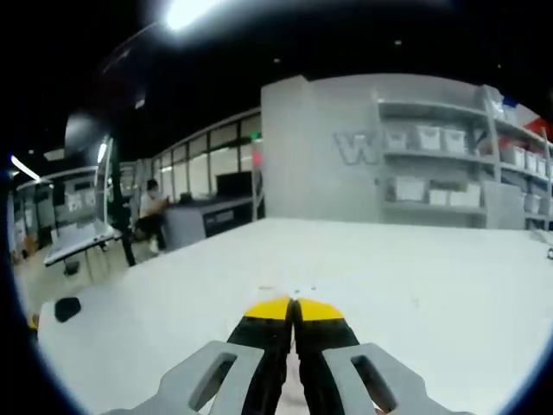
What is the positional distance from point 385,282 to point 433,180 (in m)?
2.350

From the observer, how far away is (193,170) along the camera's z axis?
13.806ft

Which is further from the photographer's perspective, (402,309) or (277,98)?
(277,98)

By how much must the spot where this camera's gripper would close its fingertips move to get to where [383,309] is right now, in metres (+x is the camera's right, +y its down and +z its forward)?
(0.152, 0.108, 0.127)

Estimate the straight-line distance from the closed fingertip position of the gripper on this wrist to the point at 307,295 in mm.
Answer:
230

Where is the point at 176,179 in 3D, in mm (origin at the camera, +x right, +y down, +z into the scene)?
(-3239, -1026, 4530)

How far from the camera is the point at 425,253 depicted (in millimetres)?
439

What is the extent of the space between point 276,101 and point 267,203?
1.593 metres

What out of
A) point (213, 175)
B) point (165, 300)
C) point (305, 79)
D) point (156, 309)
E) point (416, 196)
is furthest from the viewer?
point (213, 175)

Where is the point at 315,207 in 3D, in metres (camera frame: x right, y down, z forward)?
(0.379, -0.095, 2.534)

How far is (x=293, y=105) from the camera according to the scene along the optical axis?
2.335 m

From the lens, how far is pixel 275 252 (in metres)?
0.564

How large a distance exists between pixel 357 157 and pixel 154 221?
2.994 meters

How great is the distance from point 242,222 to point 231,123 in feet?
7.903

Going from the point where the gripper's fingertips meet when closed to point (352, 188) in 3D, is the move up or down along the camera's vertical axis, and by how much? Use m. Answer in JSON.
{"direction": "up", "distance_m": 0.400}

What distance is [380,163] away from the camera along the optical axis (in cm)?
166.1

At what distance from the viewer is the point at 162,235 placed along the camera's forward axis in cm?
220.6

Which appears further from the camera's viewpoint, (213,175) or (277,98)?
(213,175)

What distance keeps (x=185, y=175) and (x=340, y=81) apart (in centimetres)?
431.0

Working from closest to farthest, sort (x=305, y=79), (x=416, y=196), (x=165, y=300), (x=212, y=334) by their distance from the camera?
(x=212, y=334)
(x=165, y=300)
(x=416, y=196)
(x=305, y=79)

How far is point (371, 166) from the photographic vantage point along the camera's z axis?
2.217m

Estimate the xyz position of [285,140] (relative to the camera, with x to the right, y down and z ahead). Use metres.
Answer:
(-0.043, -1.061, 2.471)

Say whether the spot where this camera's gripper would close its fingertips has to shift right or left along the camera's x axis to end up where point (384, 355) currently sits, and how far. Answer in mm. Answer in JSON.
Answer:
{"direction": "right", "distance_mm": 25}

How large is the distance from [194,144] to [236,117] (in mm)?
1527

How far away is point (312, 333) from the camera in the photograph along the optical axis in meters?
0.070

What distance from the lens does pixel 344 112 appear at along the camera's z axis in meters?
2.204

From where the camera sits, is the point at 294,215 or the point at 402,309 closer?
the point at 402,309
